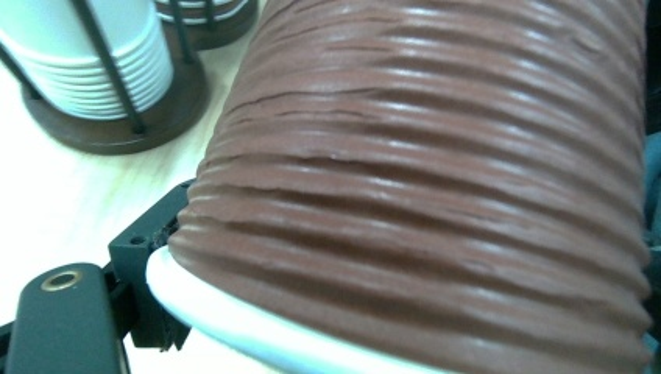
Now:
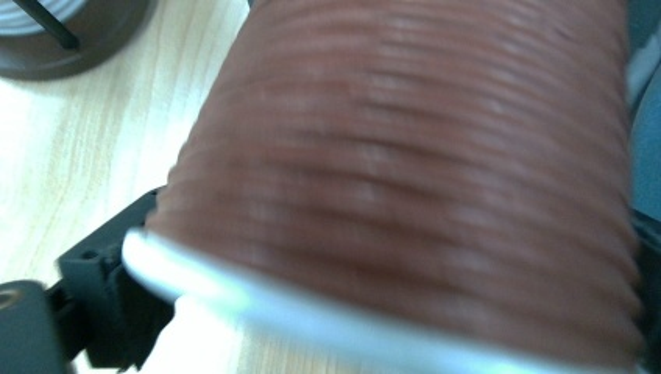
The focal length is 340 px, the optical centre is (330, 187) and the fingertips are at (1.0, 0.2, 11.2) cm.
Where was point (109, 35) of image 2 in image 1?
[168, 127]
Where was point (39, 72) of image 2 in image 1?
[108, 148]
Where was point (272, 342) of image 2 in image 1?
out of view
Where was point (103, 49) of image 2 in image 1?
[161, 137]
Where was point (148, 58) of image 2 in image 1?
[194, 147]
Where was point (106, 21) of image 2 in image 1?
[168, 116]
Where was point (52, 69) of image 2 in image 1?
[118, 146]
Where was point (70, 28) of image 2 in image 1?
[142, 119]
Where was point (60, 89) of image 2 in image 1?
[118, 162]
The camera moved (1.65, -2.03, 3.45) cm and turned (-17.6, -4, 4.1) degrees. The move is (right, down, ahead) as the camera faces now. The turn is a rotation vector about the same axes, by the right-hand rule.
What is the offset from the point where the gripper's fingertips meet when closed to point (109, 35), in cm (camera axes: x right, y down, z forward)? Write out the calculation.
Same point in image 1: (168, 127)
Lens distortion: small
Corrected for the turn = (168, 127) rotated by (17.6, 4, -4.1) degrees = (174, 26)
Disparity in x = 174 − 109 = 65 px
Pixels from centre = 174 − 330 = -156 px
Depth = (focal length × move right − pixels from centre × move ahead) / disparity = (340 × 1.65 − (-156) × 3.45) / 65 = (561 − (-538.2)) / 65 = 1099.2 / 65 = 16.9 cm
Right of the camera ≈ -11.1 cm
Down from the camera ≈ -7.7 cm
From the fingertips = (right, down, depth) − fingertips = (-11.1, -7.7, 16.9) − (1.0, 0.2, 11.2) = (-12.1, -7.9, 5.7) cm
Would closing now pinch that exact spot? no
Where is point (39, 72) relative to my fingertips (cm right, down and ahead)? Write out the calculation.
Same point in image 1: (108, 148)
Lens distortion: small
Corrected for the turn = (108, 148) rotated by (17.6, 4, -4.1) degrees = (119, 56)
Disparity in x = 119 − 39 = 80 px
Pixels from centre = 119 − 330 = -211 px
Depth = (focal length × move right − pixels from centre × move ahead) / disparity = (340 × 1.65 − (-211) × 3.45) / 80 = (561 − (-727.95)) / 80 = 1288.95 / 80 = 16.1 cm
Right of the camera = (x − centre x) × depth / focal length = (39 − 330) × 16.1 / 340 = -13.8 cm
Down from the camera = (y − centre y) × depth / focal length = (72 − 187) × 16.1 / 340 = -5.4 cm
From the fingertips = (right, down, depth) − fingertips = (-13.8, -5.4, 16.1) − (1.0, 0.2, 11.2) = (-14.8, -5.6, 4.9) cm
Would closing now pinch that exact spot? no
